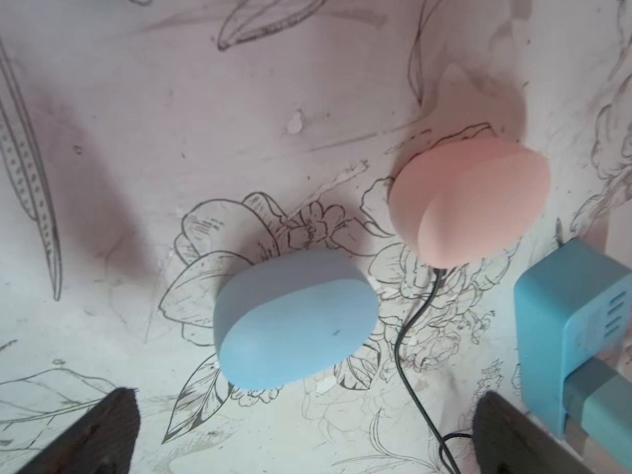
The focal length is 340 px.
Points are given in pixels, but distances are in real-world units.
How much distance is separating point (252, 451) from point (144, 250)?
0.13m

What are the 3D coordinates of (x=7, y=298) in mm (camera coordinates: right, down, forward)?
(-92, 17, 101)

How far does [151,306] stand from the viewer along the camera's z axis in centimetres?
11.9

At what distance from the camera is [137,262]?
11.0 centimetres

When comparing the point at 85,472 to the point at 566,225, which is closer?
the point at 85,472

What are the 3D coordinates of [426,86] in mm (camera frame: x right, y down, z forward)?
(39, -50, 119)

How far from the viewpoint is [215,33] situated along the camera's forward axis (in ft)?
0.29

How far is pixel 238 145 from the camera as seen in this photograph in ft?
0.34

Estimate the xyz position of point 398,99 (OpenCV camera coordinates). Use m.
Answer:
(0.028, -0.045, 0.118)

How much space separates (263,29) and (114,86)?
0.04 meters

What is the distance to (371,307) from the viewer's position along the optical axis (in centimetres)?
12.5

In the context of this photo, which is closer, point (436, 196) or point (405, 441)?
point (436, 196)

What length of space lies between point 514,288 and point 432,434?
12.3 cm

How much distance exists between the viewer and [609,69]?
0.489 ft

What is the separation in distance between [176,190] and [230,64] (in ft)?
0.13

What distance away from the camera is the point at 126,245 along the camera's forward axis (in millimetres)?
107

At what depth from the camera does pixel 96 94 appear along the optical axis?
0.09m

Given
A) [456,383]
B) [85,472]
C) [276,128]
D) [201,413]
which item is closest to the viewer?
[85,472]

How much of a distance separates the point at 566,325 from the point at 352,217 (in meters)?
0.13

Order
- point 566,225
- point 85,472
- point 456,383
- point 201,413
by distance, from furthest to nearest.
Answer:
point 456,383, point 566,225, point 201,413, point 85,472

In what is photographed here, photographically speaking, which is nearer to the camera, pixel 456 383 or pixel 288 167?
pixel 288 167

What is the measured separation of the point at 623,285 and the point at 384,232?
139mm

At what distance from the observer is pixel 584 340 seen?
0.20 metres
